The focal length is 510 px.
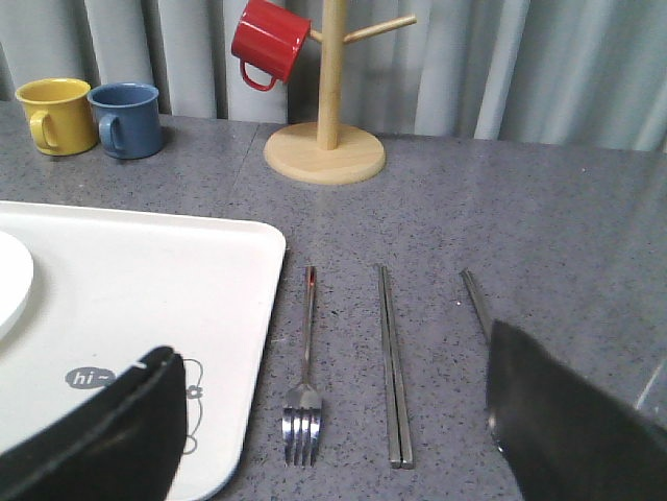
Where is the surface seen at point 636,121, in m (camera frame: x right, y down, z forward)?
(0.402, -0.153, 0.680)

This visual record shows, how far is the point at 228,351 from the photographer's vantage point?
0.373 meters

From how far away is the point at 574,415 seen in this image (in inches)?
3.21

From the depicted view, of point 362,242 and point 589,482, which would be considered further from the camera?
point 362,242

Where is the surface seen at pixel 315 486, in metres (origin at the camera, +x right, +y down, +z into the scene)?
(-0.009, 0.144, 0.300)

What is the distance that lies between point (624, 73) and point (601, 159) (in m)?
0.108

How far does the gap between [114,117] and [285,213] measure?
0.699 feet

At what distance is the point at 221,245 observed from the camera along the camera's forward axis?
470 mm

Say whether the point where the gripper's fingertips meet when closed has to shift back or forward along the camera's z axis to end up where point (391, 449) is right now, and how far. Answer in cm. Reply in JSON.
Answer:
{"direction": "forward", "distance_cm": 20.4}

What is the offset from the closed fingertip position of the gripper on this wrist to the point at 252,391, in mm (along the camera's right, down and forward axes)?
(-54, 68, 219)

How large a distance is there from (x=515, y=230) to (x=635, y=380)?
188 mm

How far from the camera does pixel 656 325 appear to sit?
0.423 metres

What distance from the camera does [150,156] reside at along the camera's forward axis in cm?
59.9

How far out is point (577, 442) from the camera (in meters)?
0.080

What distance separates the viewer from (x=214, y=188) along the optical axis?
55.0 centimetres

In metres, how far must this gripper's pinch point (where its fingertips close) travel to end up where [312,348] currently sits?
0.272

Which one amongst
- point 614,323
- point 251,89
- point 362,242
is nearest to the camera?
point 614,323

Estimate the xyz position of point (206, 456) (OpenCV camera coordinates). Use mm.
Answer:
(-74, 130, 308)

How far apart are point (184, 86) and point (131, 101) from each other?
0.096 m

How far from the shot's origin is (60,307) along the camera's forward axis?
39.6 cm

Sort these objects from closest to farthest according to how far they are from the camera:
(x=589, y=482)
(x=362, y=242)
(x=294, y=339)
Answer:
(x=589, y=482) < (x=294, y=339) < (x=362, y=242)

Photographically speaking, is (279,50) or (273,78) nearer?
(279,50)

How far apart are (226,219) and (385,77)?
0.309 meters

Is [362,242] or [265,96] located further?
[265,96]

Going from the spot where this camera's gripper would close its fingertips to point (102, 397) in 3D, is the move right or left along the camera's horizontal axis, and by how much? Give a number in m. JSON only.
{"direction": "left", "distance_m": 0.043}

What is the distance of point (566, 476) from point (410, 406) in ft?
0.896

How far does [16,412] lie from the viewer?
0.321 meters
